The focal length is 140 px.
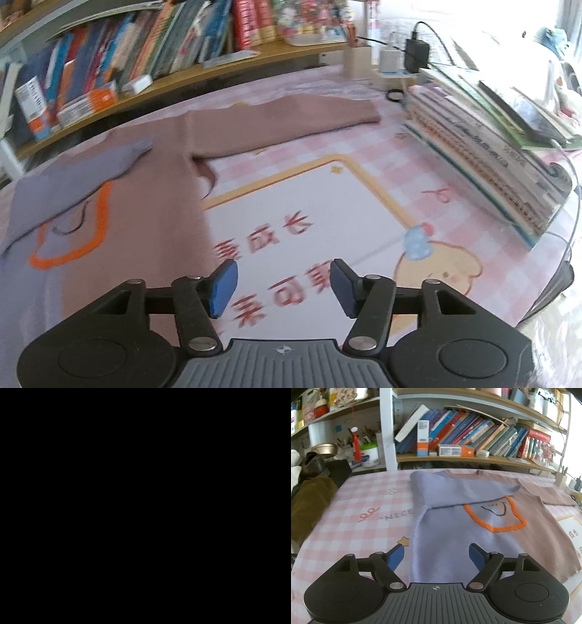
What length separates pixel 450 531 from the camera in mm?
246

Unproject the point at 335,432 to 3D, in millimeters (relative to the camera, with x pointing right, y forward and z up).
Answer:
(-605, 535, 482)

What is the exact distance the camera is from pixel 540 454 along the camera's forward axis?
52.6 cm

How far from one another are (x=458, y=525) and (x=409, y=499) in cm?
14.8

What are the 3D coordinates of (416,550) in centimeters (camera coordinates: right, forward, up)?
(-3.1, 20.7, -5.8)

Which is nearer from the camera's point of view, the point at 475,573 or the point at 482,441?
the point at 475,573

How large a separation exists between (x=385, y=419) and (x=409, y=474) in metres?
0.221

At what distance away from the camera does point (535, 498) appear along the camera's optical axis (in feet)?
1.165

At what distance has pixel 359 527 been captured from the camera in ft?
0.839

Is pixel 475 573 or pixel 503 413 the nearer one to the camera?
pixel 475 573

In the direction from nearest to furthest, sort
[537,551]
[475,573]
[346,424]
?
1. [475,573]
2. [537,551]
3. [346,424]

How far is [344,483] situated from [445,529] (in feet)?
1.403

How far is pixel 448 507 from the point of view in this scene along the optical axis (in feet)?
0.987

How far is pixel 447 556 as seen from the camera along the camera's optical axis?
0.660ft

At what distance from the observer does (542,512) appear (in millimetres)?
300

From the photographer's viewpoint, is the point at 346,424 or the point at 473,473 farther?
the point at 346,424

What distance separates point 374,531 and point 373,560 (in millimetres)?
186

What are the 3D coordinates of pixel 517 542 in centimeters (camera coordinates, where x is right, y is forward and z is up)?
(15.4, 22.2, -5.7)

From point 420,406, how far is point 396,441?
163 millimetres

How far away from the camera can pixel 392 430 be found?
15.20 inches

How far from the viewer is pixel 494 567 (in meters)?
0.075

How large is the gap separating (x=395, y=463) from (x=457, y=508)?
316mm

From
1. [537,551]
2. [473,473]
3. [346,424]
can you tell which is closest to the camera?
[537,551]
